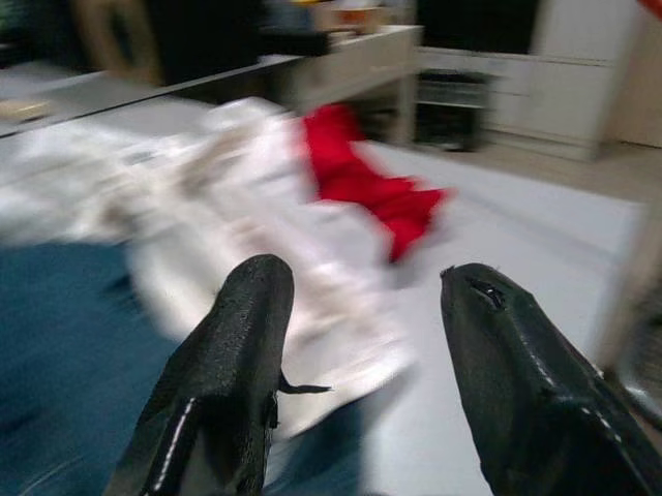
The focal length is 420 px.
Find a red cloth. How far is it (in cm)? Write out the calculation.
Location: (363, 181)
Edges: (301, 121), (425, 232)
Span in pixels = √((425 - 301)² + (232 - 121)²) = 166 px
Actual span ≈ 12.6 cm
Distance from the camera = focal length · actual span / span in pixels = 420 · 12.6 / 166 = 31.9 cm
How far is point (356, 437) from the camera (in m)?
0.193
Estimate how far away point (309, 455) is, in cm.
18.3
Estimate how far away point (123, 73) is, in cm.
86.4
